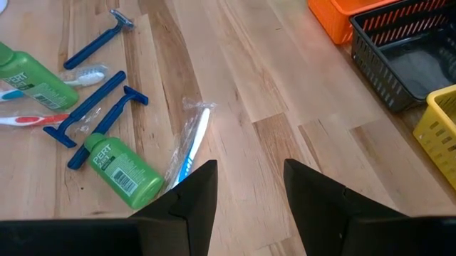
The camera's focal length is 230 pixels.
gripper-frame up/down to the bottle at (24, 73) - up by 2.5 centimetres
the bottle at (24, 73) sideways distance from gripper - left by 23.1 centimetres
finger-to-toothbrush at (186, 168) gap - 13.7 centimetres
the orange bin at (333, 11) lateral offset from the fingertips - right by 10.2 centimetres
